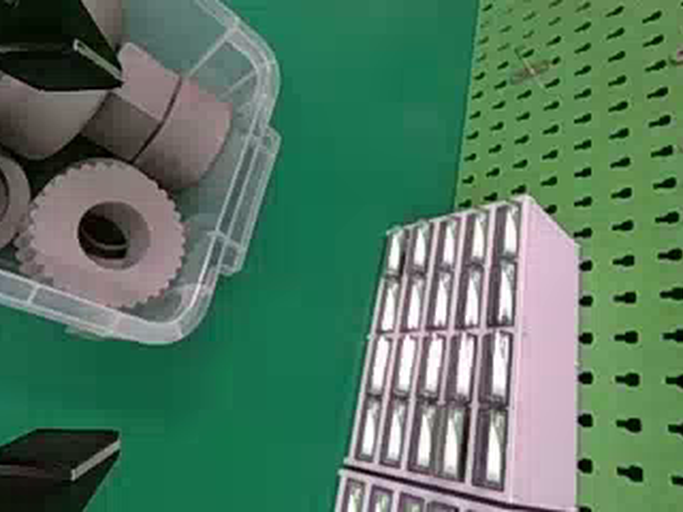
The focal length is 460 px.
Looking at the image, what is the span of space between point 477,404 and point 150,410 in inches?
12.69

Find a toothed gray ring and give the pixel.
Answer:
(60, 229)

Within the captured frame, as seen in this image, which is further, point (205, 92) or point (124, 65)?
point (205, 92)

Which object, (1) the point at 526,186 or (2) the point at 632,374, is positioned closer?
(2) the point at 632,374

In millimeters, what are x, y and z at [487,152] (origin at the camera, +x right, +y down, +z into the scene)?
(262, -186, 826)

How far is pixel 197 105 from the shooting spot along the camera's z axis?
401mm

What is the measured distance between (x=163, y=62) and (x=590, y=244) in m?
0.56

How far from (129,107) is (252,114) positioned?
0.324 ft

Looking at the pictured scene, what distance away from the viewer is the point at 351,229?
648 mm

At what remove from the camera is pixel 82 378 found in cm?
39.5

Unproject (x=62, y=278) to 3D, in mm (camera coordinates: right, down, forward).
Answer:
(-184, 15, 303)

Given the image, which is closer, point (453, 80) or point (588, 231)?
point (588, 231)

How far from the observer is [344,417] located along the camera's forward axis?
1.920 ft

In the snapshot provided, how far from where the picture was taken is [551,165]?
0.71 meters

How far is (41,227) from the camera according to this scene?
300 mm

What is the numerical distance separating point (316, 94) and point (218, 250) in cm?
37.3

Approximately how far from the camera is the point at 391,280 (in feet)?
2.09

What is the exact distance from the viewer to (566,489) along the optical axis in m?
0.49
